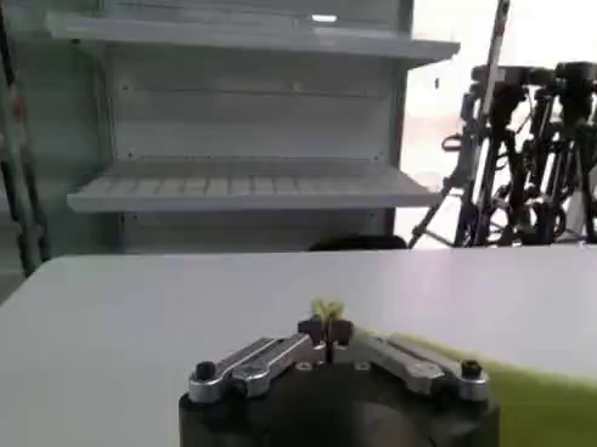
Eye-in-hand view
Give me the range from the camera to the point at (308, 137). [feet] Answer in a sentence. From the look of it, the point at (308, 137) is 4.3 ft from the camera.
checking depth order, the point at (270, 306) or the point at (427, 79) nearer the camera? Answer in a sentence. Of the point at (270, 306) and the point at (427, 79), the one in front from the camera's view is the point at (270, 306).
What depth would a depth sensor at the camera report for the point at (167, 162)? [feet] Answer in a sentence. The picture puts the point at (167, 162) at a depth of 4.0 ft.
